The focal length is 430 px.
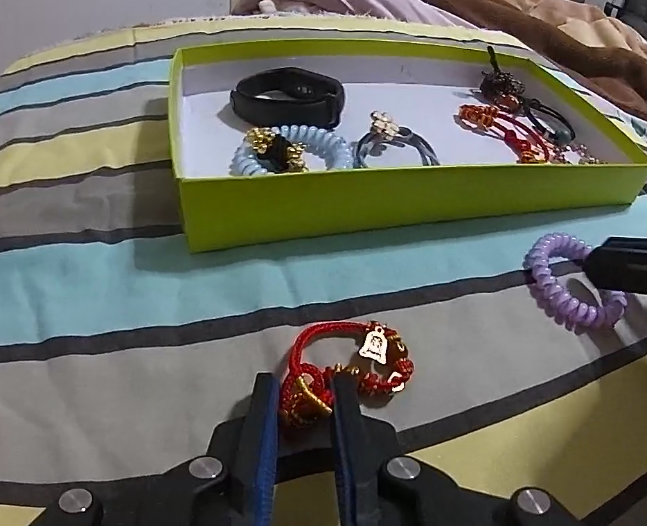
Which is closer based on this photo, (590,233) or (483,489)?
(483,489)

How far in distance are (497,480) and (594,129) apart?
0.262 m

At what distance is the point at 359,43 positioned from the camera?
0.265 meters

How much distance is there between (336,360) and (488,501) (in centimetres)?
7.5

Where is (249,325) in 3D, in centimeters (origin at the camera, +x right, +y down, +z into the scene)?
(-2.5, 2.1, 14.3)

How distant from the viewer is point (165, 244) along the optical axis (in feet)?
0.533

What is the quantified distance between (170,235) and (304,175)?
0.205 feet

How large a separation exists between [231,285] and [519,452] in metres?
0.117

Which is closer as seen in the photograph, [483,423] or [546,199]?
[483,423]

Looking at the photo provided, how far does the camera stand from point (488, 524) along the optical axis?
6.4cm

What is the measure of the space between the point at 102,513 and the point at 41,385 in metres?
0.075

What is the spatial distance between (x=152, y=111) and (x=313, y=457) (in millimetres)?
218

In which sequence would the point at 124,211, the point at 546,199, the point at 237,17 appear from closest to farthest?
the point at 124,211
the point at 546,199
the point at 237,17

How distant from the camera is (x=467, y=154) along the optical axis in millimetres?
231

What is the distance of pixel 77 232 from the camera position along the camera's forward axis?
0.161 meters

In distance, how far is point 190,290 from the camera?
5.90 inches

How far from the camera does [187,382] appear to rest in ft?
0.414

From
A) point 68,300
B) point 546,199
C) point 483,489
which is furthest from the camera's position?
point 546,199

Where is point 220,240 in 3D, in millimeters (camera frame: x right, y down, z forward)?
(-39, -9, 160)

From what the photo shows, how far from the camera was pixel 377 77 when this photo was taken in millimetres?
284

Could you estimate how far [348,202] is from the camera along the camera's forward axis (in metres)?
0.162

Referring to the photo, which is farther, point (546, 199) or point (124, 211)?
point (546, 199)

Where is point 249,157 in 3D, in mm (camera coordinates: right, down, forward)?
(-34, -49, 192)
